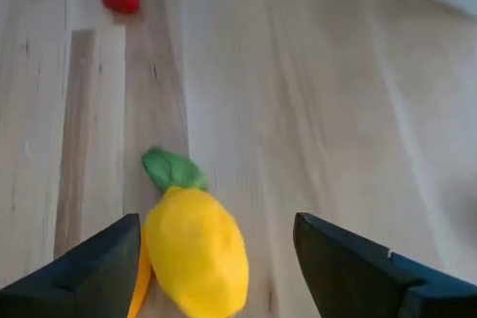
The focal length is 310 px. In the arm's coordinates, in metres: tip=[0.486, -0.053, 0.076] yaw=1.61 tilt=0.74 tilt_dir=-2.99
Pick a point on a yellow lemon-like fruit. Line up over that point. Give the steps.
Yellow lemon-like fruit: pixel (196, 251)
Where the gripper would land: (223, 242)
Offset right in the image ≈ -0.012 m
Offset up in the image ≈ -0.005 m
Image right, in the arm's axes = (cos(yaw), sin(yaw)) = (cos(1.61), sin(1.61)) = (-0.039, 0.999)
Image up, in the arm's axes = (-sin(yaw), cos(yaw)) = (-0.999, -0.039)
Move = offset right × image right + offset up × image up = -0.012 × (-0.039, 0.999) + (-0.005) × (-0.999, -0.039) = (0.005, -0.012) m
Goal = tip + move = (0.486, -0.053) + (0.005, -0.012) = (0.491, -0.065) m
Distance to move = √(0.005² + (-0.012)²) = 0.013 m
Lined up already (within 0.02 m)? 0.013 < 0.02, so yes
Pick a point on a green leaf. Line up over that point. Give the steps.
Green leaf: pixel (172, 172)
Where the gripper would land: (223, 242)
Offset right in the image ≈ -0.028 m
Offset up in the image ≈ 0.045 m
Image right, in the arm's axes = (cos(yaw), sin(yaw)) = (cos(1.61), sin(1.61)) = (-0.039, 0.999)
Image up, in the arm's axes = (-sin(yaw), cos(yaw)) = (-0.999, -0.039)
Move = offset right × image right + offset up × image up = -0.028 × (-0.039, 0.999) + 0.045 × (-0.999, -0.039) = (-0.044, -0.030) m
Goal = tip + move = (0.486, -0.053) + (-0.044, -0.030) = (0.442, -0.083) m
Distance to move = √((-0.044)² + (-0.030)²) = 0.053 m
Lined up already (within 0.02 m)? 0.053 ≥ 0.02, so no
